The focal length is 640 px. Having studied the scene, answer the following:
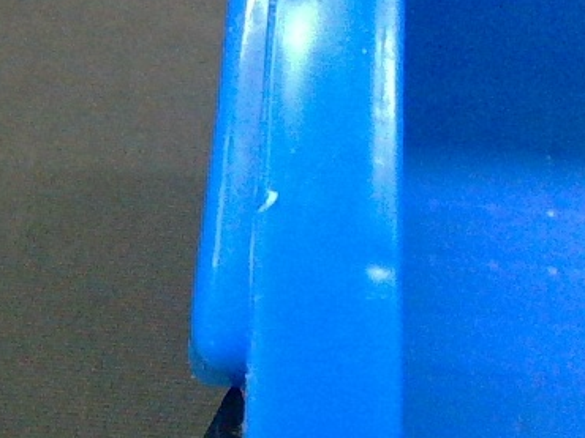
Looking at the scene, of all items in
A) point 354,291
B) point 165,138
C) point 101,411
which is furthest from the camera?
point 165,138

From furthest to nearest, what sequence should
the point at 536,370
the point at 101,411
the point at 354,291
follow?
the point at 101,411
the point at 536,370
the point at 354,291

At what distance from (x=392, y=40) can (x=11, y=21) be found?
18.30 inches

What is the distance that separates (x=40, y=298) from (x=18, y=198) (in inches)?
2.80

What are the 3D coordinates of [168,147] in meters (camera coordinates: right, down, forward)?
(-0.076, -0.043, 0.388)

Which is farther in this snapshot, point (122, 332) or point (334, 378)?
point (122, 332)

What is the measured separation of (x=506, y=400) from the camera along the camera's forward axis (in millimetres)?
220

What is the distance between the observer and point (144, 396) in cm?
29.7

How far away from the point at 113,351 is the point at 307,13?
262 millimetres

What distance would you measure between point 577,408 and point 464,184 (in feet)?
0.28

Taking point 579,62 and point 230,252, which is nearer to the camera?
point 230,252

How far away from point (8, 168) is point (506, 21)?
28.2cm

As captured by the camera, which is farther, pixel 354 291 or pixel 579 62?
pixel 579 62

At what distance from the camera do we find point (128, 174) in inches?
14.73

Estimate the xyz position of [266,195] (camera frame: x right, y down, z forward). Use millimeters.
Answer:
(-3, -2, 69)

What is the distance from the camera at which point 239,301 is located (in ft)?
0.23

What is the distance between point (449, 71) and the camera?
0.850 feet

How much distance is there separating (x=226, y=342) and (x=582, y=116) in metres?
0.23

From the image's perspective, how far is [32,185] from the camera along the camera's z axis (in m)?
0.37

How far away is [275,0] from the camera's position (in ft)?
0.25

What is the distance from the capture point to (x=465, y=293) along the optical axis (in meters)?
0.23

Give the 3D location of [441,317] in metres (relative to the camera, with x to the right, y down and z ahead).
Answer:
(0.051, 0.034, 0.225)

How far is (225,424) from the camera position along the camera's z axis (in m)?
0.07
